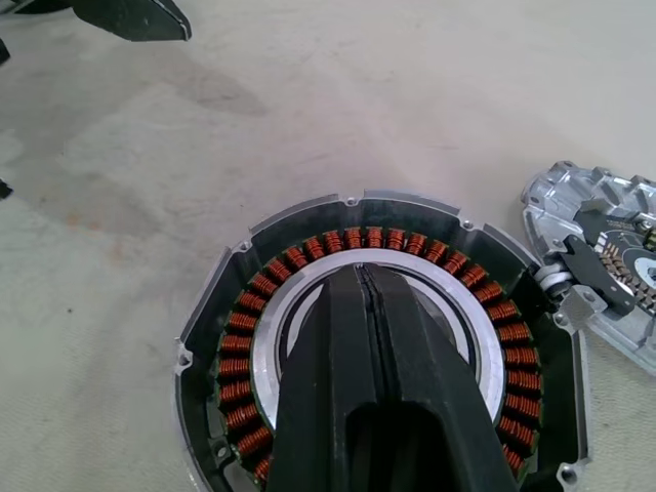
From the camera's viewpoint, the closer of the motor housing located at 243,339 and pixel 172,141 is the motor housing located at 243,339.
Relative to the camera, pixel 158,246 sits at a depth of 15.6 centimeters.
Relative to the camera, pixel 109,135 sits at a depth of 19.8 centimeters.
